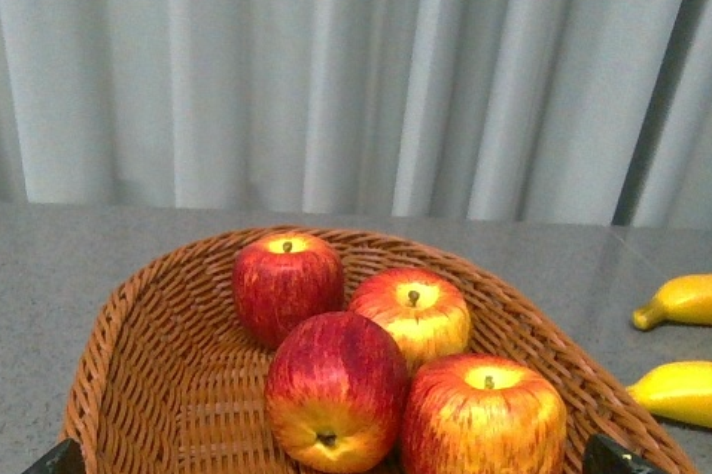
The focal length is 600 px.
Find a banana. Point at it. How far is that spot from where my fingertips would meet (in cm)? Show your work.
Where the fingertips would meet: at (321, 445), depth ≈ 10.2 cm
Banana: at (711, 300), depth ≈ 43.9 cm
Forward = object depth - fingertip depth = 43.9 - 10.2 = 33.7 cm
Right of the fingertips ≈ 32.1 cm
Down from the fingertips ≈ -3.6 cm
Straight-line distance = √(forward² + right² + down²) = √(33.7² + 32.1² + (-3.6)²) = 46.7 cm
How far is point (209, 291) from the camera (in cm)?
39.4
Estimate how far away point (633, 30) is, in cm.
55.6
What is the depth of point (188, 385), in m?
0.350
